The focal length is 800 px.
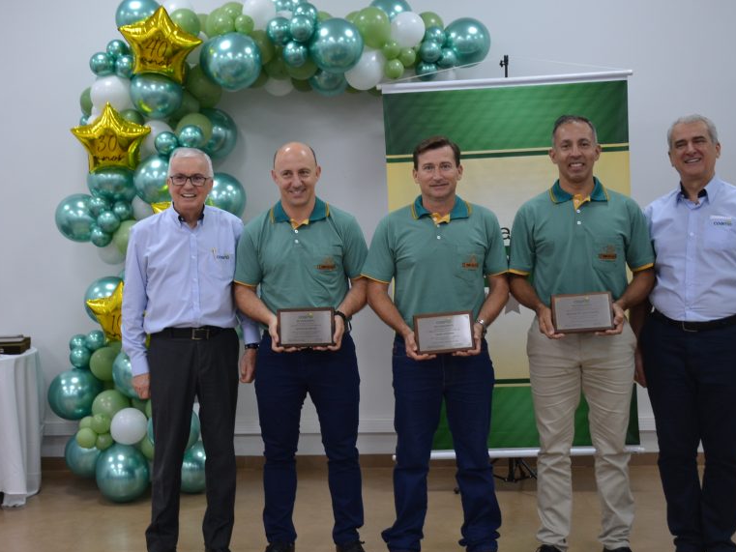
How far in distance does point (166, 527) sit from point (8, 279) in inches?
97.2

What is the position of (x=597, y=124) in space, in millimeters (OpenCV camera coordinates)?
(1213, -805, 4332)

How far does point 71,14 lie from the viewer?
16.0 feet

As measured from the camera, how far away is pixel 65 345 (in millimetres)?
4949

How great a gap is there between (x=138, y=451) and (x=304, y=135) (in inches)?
82.6

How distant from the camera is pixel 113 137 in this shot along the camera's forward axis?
4221 mm

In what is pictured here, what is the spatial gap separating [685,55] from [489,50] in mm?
1144

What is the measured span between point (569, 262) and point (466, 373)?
22.2 inches

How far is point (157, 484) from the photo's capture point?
3178 mm

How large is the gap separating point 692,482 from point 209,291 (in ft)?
6.58

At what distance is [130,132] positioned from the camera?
421 centimetres

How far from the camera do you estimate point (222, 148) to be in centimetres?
462

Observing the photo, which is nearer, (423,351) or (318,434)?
(423,351)

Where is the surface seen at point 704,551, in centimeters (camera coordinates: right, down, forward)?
(130, 107, 317)

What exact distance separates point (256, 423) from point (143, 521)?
1.11m

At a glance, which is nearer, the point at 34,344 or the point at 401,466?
the point at 401,466

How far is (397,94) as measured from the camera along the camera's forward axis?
4.33m

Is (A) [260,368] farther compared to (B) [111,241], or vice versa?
(B) [111,241]

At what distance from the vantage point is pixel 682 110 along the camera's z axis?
4.88m

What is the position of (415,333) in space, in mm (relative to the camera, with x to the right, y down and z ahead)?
(173, 210, 2958)

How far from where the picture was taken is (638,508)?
4083 mm
